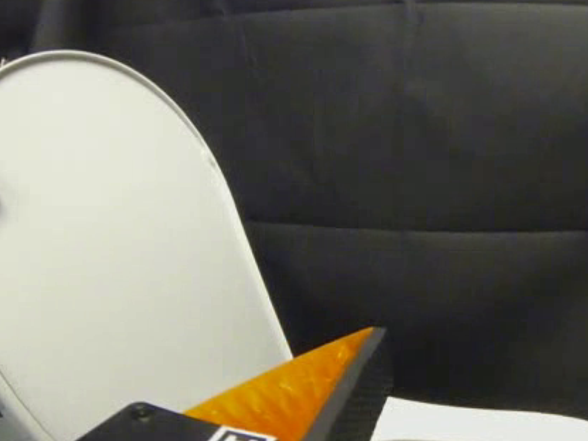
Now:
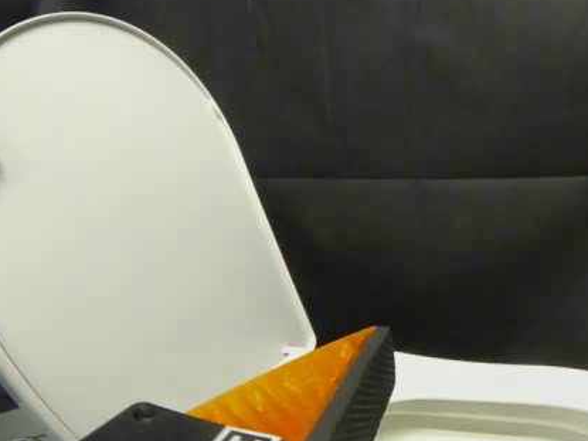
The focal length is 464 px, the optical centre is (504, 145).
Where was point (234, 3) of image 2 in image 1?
[230, 46]
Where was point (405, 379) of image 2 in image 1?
[393, 426]
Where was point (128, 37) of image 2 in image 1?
[125, 80]
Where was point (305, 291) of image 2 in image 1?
[292, 334]
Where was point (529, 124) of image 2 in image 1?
[516, 179]
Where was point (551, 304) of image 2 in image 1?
[535, 353]
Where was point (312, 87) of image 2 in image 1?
[304, 135]
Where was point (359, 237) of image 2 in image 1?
[346, 284]
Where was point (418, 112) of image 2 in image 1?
[408, 165]
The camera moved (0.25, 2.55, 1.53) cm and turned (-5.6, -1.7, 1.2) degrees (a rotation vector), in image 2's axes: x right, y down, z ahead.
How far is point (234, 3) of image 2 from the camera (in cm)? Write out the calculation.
Match in image 1: (230, 46)
Lens distortion: too large to triangulate
Estimated depth ≈ 65.3 cm
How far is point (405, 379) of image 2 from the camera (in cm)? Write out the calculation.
Match in image 1: (393, 426)
Lens distortion: too large to triangulate
Estimated depth ≈ 38.9 cm
